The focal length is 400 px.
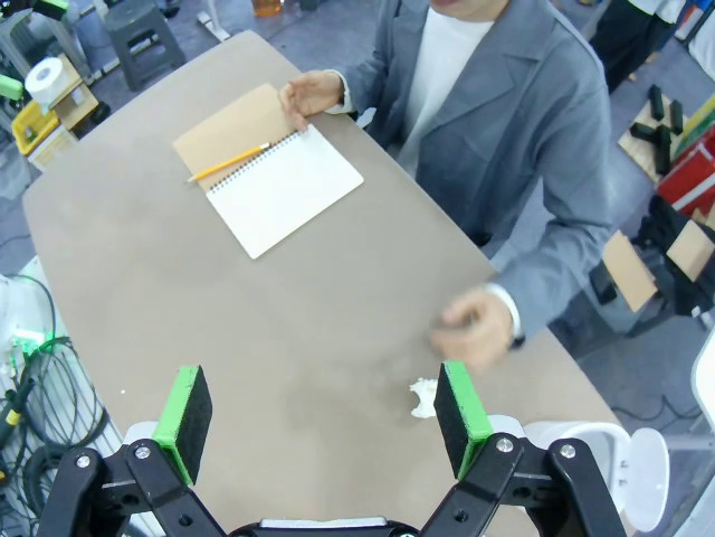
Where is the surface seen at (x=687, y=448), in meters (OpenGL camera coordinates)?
(0.880, -0.456, -0.749)

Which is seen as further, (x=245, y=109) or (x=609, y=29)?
(x=609, y=29)

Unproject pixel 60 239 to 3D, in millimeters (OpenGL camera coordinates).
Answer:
(-527, 66, -583)

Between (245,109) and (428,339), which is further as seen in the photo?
(245,109)

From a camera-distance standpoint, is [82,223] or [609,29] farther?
[609,29]

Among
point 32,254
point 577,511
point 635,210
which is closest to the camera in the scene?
point 577,511

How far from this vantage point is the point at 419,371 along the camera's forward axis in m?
0.54

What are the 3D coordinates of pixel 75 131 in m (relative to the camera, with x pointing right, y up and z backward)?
(-1.452, 0.748, -1.634)

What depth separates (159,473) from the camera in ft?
0.26

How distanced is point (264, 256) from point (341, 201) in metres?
0.14

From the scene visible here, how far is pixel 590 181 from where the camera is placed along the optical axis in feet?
1.61

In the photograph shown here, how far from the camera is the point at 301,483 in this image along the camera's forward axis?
1.603ft

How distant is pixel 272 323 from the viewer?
0.55 metres

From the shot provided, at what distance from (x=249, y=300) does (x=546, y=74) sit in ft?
1.65

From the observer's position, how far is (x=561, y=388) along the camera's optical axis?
0.53 m

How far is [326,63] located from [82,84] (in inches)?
48.53

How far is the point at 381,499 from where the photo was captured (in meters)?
0.48

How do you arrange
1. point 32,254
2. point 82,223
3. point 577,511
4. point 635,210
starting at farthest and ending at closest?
point 635,210, point 32,254, point 82,223, point 577,511

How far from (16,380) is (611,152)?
244.5cm

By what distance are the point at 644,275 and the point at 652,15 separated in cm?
103.2

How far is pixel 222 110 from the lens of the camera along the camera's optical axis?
66.0cm

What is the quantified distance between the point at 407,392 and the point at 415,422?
0.04 metres

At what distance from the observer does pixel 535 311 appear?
47.7 centimetres
